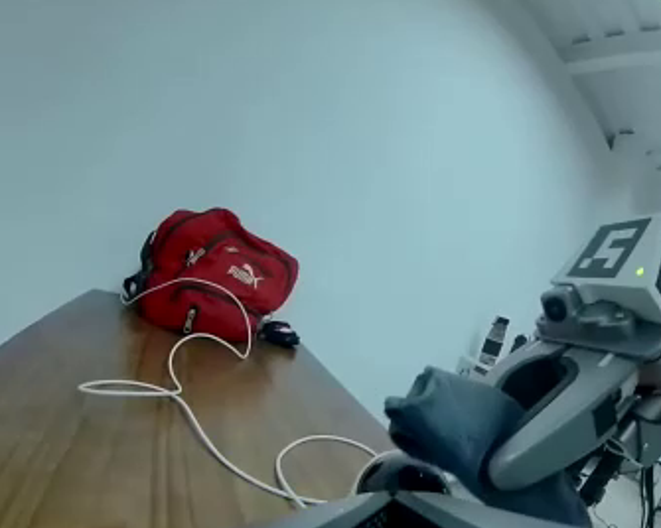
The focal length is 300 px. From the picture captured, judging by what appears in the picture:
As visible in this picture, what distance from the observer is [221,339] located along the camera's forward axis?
65.4 cm

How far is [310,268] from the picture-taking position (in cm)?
107.7

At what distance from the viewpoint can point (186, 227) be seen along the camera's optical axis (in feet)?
2.329

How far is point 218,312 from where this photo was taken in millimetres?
645

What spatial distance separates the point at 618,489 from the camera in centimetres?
132.9

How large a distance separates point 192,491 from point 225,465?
0.050 m

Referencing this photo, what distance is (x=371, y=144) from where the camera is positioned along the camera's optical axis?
44.66 inches

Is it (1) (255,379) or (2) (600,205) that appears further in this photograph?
(2) (600,205)

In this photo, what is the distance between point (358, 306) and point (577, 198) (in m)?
1.879

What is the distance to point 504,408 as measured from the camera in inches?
4.94

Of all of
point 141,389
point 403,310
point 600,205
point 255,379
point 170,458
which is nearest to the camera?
point 170,458

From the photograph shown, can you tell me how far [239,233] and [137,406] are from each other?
577 mm

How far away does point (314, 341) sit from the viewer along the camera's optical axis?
3.600 ft

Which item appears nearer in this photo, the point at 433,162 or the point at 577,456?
the point at 577,456

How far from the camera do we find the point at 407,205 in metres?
1.215

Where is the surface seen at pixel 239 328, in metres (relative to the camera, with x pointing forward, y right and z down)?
(0.664, -0.208, 0.137)

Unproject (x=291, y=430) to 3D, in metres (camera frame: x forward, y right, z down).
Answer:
(0.355, -0.059, 0.216)

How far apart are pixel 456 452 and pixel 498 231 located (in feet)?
5.205

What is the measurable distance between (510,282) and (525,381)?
1610 mm

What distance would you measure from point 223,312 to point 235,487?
1.509 feet

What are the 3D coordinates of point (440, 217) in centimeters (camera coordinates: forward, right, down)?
(128.9, 47.6, -21.9)

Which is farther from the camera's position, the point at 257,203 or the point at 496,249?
the point at 496,249

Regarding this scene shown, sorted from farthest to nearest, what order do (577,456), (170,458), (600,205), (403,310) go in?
(600,205) → (403,310) → (170,458) → (577,456)
